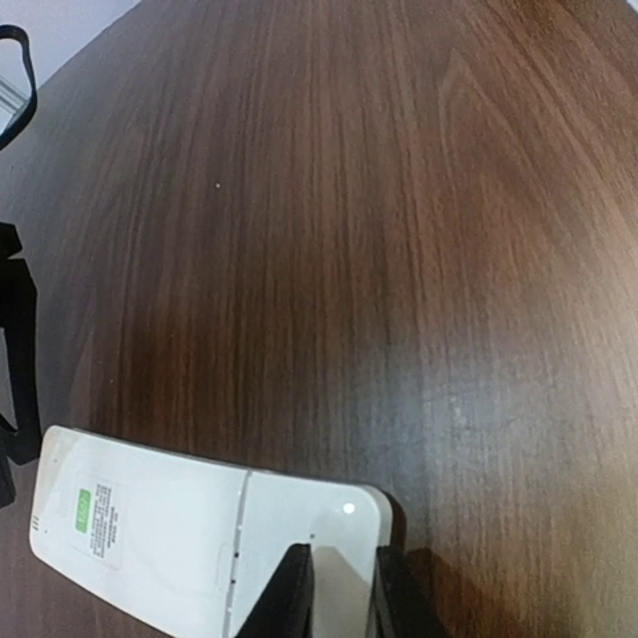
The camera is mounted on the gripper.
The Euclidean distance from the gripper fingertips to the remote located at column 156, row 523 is 5.9 centimeters.
